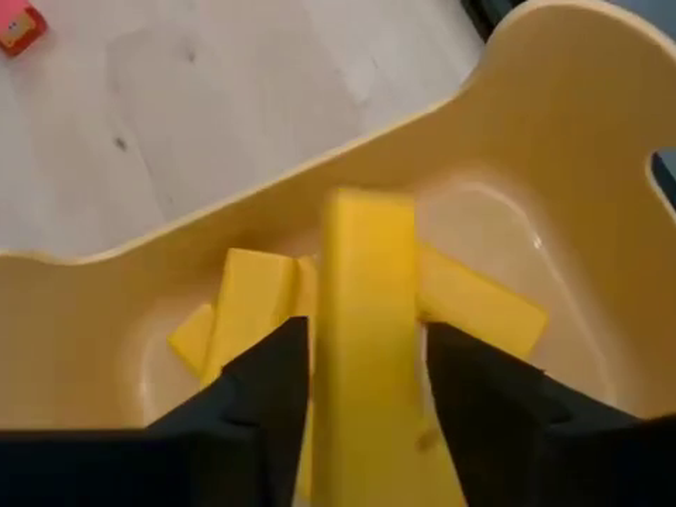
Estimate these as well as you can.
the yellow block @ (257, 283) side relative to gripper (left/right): left
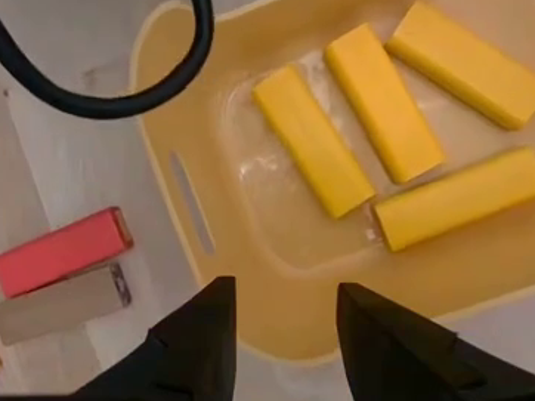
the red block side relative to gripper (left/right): left
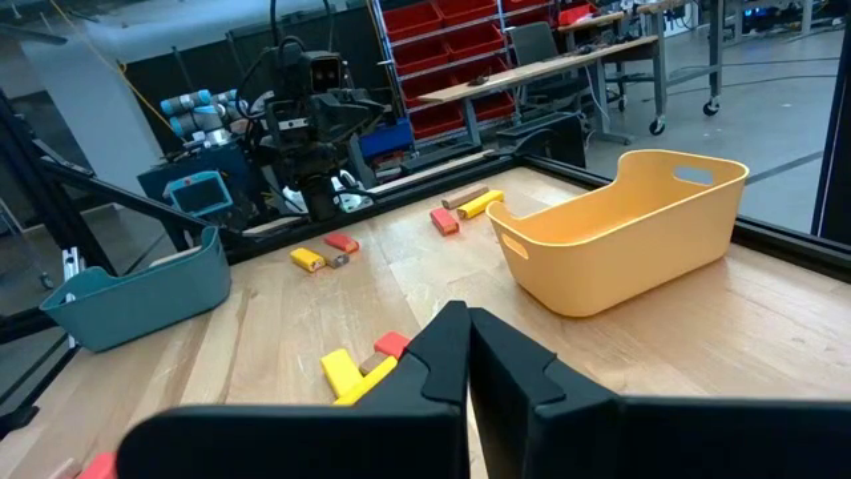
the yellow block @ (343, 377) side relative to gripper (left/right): left
